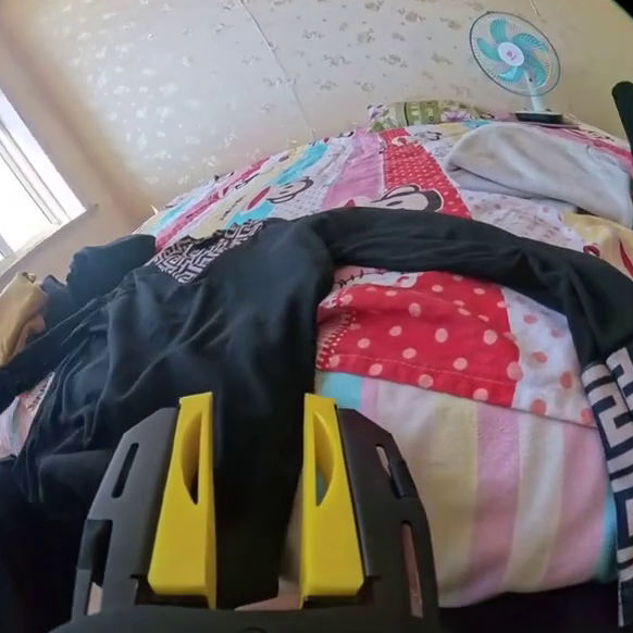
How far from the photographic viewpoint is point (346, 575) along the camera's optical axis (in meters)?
0.05

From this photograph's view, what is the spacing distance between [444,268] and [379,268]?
0.06 meters

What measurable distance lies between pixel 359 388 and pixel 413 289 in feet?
0.29

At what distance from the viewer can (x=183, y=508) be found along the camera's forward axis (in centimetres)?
5.9

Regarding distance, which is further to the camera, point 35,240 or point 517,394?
point 35,240

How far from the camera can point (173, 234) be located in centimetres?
83.7

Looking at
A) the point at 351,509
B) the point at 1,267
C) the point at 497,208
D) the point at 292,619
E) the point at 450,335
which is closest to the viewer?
the point at 292,619

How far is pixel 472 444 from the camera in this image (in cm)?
12.8

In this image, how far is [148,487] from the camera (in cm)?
6.2

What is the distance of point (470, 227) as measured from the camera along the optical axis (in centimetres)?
24.4

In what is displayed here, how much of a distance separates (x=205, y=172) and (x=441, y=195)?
1652mm

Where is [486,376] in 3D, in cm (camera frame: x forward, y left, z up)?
(14.3, -8.7, -2.5)

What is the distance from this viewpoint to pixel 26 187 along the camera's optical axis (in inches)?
52.36

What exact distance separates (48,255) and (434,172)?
1819 mm

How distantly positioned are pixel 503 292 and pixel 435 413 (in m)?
0.11

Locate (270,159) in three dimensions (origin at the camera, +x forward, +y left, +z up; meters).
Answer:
(1.487, 0.196, 0.803)

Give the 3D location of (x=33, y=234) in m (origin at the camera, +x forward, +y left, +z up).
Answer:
(1.378, 1.662, 0.661)

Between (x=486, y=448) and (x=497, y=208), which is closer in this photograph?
(x=486, y=448)

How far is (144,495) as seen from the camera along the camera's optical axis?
0.06 metres

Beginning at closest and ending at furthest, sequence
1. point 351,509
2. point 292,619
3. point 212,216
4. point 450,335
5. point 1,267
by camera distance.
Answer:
point 292,619, point 351,509, point 450,335, point 212,216, point 1,267

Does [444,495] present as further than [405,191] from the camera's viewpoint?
No

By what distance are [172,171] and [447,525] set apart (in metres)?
2.09

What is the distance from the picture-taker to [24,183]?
4.308ft
